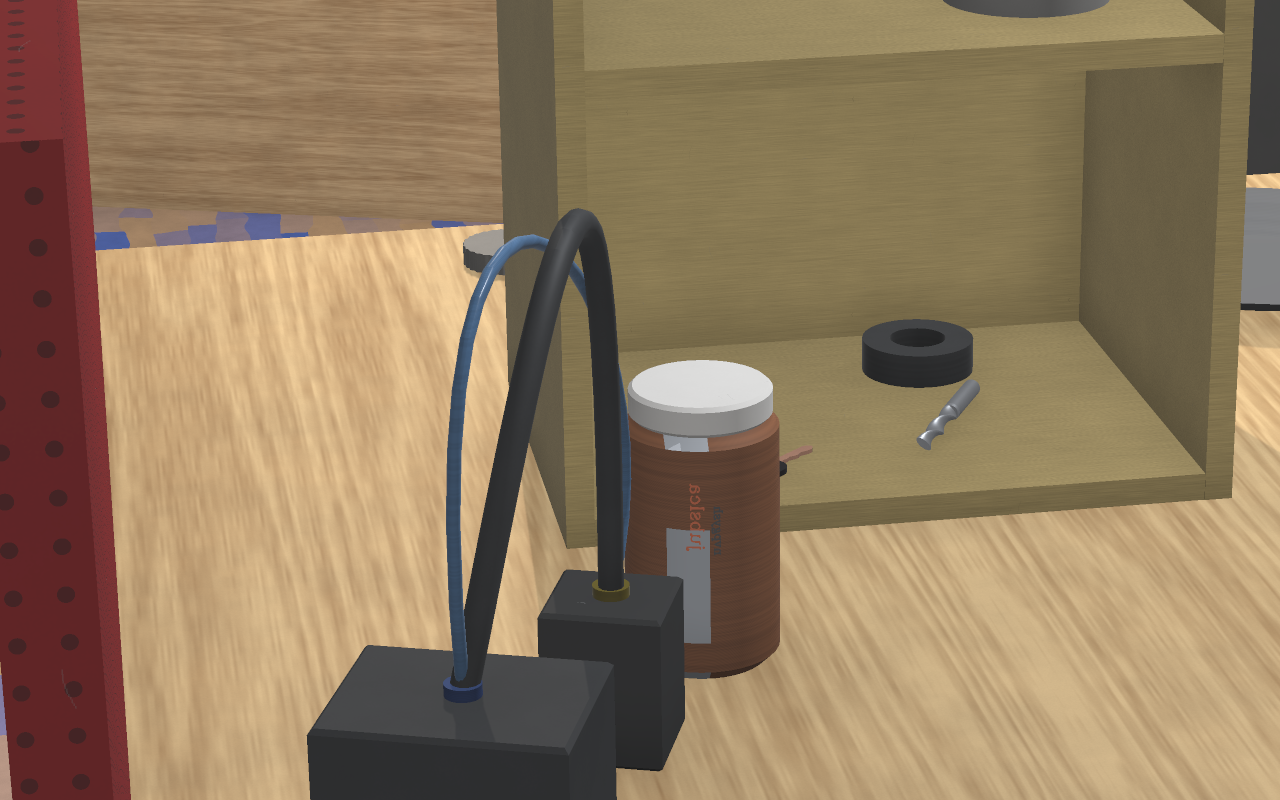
For my depth test, please say which of the jar at column 709, row 506 and the spot at pixel column 1110, row 454 is the farther object.
Answer: The spot at pixel column 1110, row 454.
Check whether the distance from the camera to the spot at pixel column 898, row 154 exceeds 1 meter. Answer yes or no.
Answer: Yes.
Compute the depth of the spot at pixel column 169, row 276 in camera coordinates.
Answer: 2.27 meters.
Estimate the camera's range to the spot at pixel column 851, row 606.
Answer: 1.77 meters.
How far away does the spot at pixel column 1016, row 243 sit from the point where this was shot?
Answer: 2.10 meters.
Check: the spot at pixel column 1130, row 416 nearer than 0.85 meters to camera? Answer yes or no.
Answer: No.
how far away is the spot at pixel column 557, row 396 from the camera in this shot
Answer: 1.84 meters.
